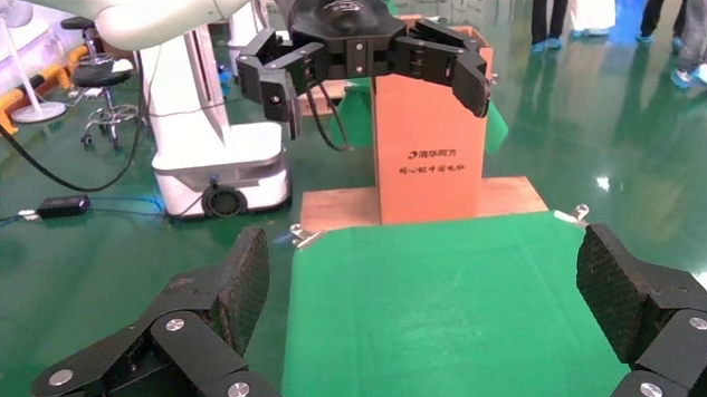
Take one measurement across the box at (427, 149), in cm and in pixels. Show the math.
Real size ≈ 42.2 cm
Endpoints: (375, 149), (483, 149)
Size in the image = 483 − 375 = 108 px
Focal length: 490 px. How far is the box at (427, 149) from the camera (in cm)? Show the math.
Depth = focal length × real size / size in the image = 490 × 42.2 / 108 = 191.5 cm
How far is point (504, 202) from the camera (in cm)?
221.6
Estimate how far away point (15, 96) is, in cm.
348.3
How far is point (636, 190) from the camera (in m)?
2.281
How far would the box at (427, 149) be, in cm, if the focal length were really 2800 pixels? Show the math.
Depth = focal length × real size / size in the image = 2800 × 42.2 / 108 = 1094.1 cm
